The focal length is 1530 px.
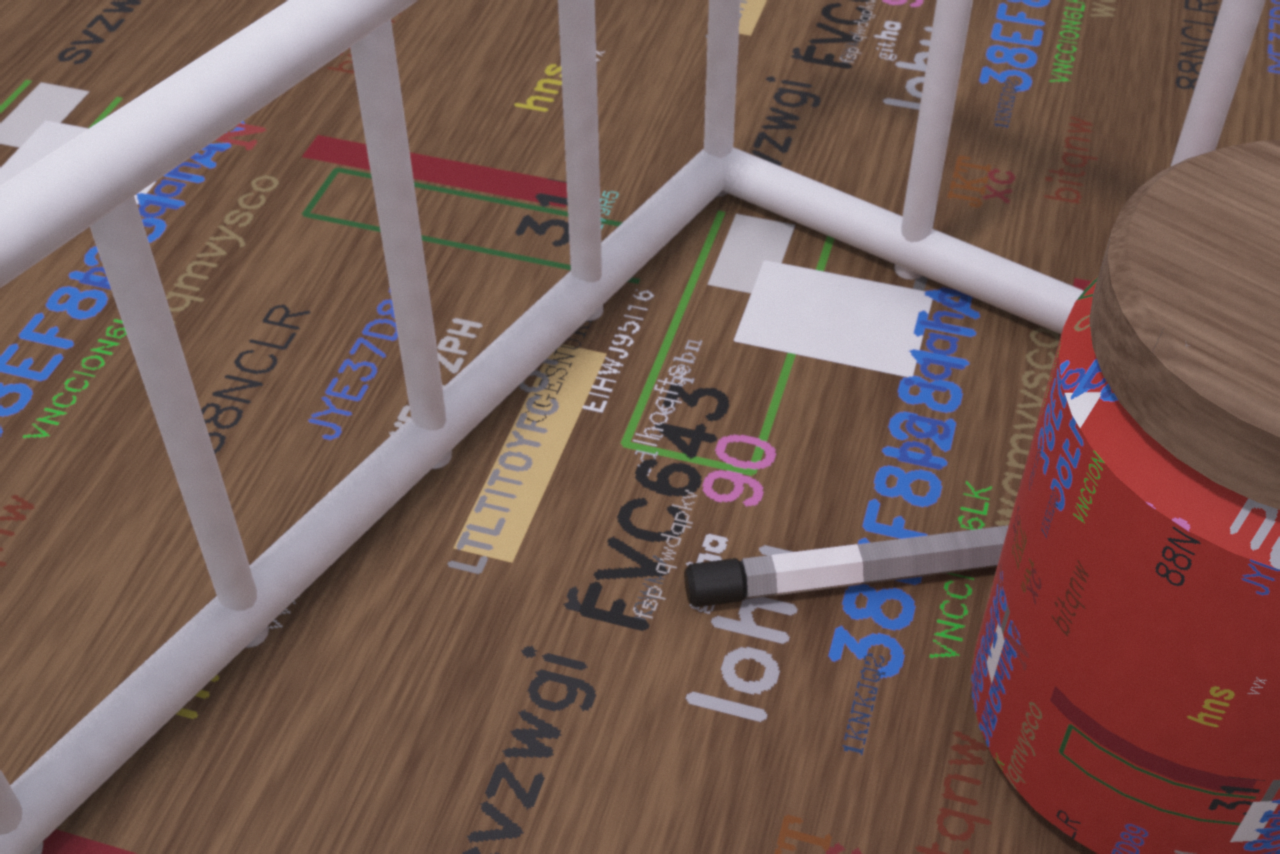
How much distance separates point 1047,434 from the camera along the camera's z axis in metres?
0.21

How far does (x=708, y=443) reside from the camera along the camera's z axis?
30.9 cm

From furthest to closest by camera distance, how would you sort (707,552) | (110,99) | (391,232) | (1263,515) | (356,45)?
(110,99) → (707,552) → (391,232) → (356,45) → (1263,515)

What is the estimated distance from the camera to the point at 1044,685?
22.9 cm

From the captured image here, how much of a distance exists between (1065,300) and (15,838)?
0.22m

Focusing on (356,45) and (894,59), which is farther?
(894,59)

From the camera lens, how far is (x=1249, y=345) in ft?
0.59

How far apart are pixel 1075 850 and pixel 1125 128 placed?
0.20m

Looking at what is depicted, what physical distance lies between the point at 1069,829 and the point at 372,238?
0.661ft

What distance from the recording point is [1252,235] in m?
0.20

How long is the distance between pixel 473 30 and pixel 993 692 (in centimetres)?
24.4

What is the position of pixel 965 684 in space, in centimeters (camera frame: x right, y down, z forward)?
(5.7, 4.5, 27.0)

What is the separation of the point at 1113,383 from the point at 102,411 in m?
0.21

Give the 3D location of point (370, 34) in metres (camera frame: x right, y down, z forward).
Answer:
(-0.041, -0.059, 0.231)

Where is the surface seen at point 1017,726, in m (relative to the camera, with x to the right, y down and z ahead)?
(0.060, 0.047, 0.241)

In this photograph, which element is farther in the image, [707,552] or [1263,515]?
[707,552]

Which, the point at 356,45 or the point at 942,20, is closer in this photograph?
the point at 356,45

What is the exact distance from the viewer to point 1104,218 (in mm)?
357

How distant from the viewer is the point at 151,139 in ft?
0.66

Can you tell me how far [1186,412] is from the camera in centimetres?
18.2

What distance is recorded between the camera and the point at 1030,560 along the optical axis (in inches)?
8.78

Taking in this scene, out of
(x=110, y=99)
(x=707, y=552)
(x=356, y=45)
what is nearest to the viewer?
(x=356, y=45)

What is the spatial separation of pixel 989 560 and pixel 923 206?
85mm
